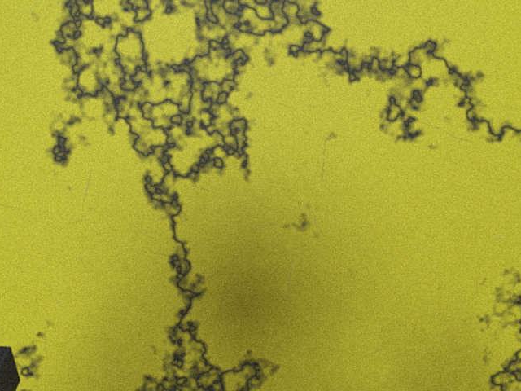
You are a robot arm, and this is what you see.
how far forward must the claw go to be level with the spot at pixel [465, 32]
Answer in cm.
14.7
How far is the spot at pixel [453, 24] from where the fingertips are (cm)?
16.3
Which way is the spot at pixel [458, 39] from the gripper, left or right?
right
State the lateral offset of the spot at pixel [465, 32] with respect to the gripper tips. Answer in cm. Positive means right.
7.0
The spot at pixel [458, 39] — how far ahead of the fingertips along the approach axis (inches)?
5.8
